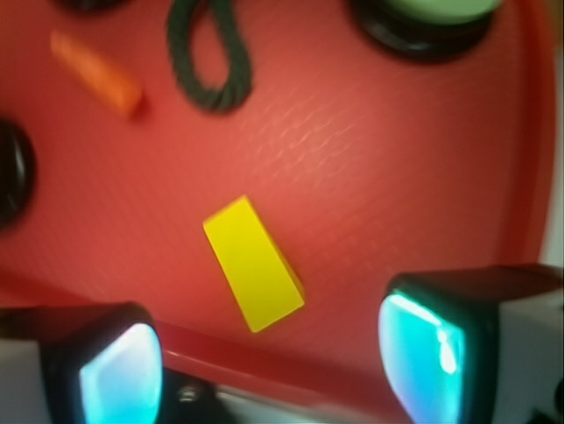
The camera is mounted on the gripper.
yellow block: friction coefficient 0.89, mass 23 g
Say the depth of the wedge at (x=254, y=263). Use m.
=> 0.149 meters.
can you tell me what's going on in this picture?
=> a gripper with glowing bluish fingertips is over a red surface holding a yellow block, a dark looped cord, a small orange piece and some round black items.
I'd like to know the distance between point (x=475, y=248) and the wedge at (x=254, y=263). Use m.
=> 0.122 meters.
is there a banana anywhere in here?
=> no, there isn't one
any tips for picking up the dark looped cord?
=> pinch it at one point along the loop and lift gently, since it's soft and will flex.
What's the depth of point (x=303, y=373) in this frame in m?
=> 0.159 meters.
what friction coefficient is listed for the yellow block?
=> 0.89
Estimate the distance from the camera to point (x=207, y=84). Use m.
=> 0.162 meters.
